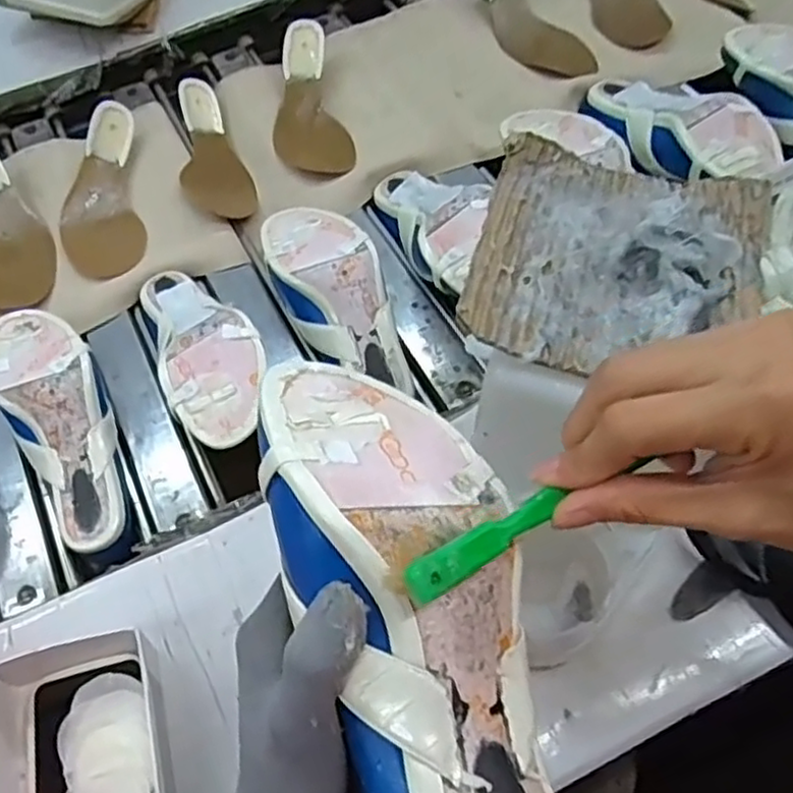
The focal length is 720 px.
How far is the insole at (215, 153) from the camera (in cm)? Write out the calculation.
Edge pixels: (180, 80), (240, 219)
Physical span ~ 17.1 cm
Span in pixels = sqrt((240 - 180)**2 + (219 - 80)**2) = 151 px
Depth = focal length * physical span / span in pixels = 720 * 17.1 / 151 = 81.5 cm
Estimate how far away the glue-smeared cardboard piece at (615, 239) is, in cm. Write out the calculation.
Edge pixels: (476, 245), (763, 302)
Physical span ~ 16.5 cm
Span in pixels = sqrt((763 - 476)**2 + (302 - 245)**2) = 293 px
Depth = focal length * physical span / span in pixels = 720 * 16.5 / 293 = 40.5 cm
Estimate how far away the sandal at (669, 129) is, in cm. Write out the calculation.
Edge pixels: (580, 111), (777, 134)
Physical span ~ 19.8 cm
Span in pixels = sqrt((777 - 580)**2 + (134 - 111)**2) = 198 px
Depth = focal length * physical span / span in pixels = 720 * 19.8 / 198 = 72.0 cm
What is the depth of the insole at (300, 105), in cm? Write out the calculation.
Edge pixels: (292, 22), (335, 176)
Physical span ~ 18.1 cm
Span in pixels = sqrt((335 - 292)**2 + (176 - 22)**2) = 160 px
Depth = focal length * physical span / span in pixels = 720 * 18.1 / 160 = 81.5 cm
